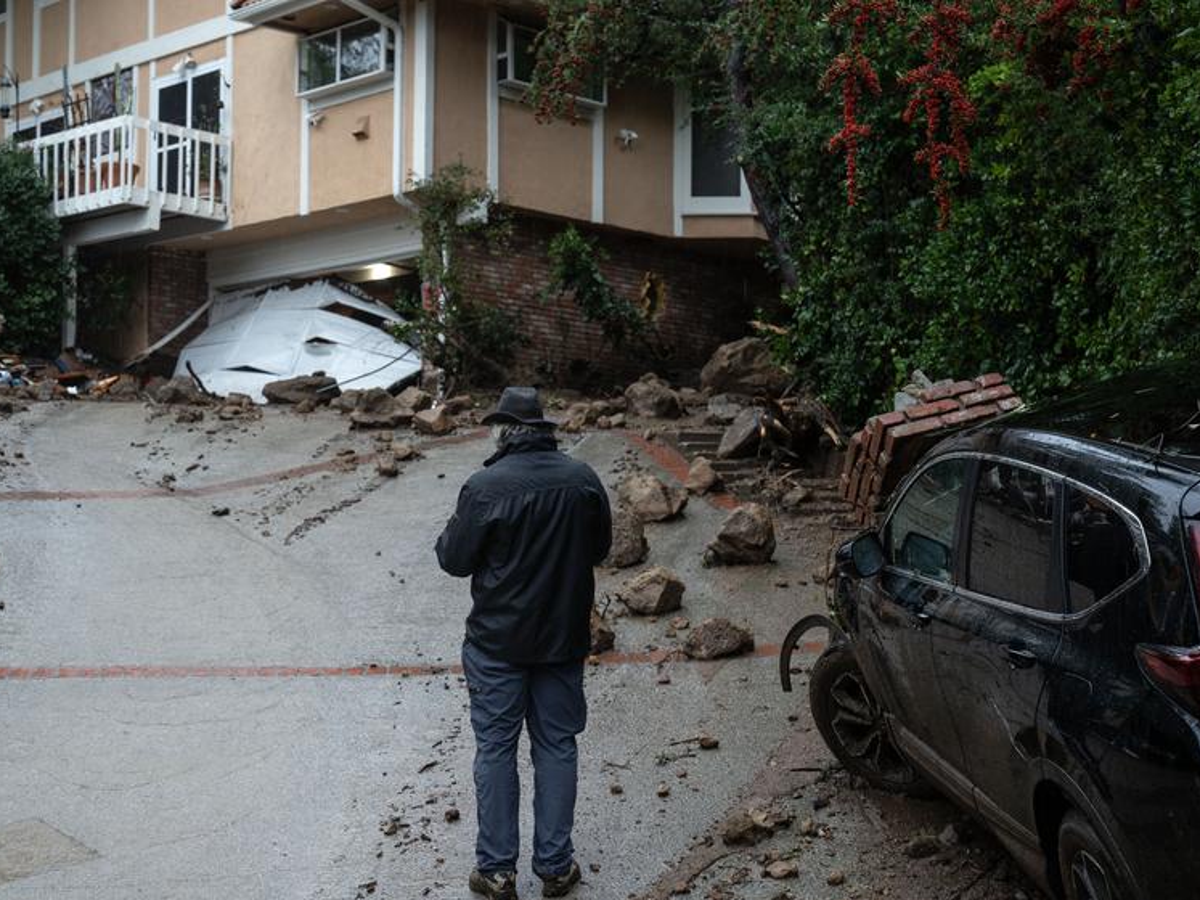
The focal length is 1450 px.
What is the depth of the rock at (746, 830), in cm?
599.6
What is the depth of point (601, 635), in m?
8.95
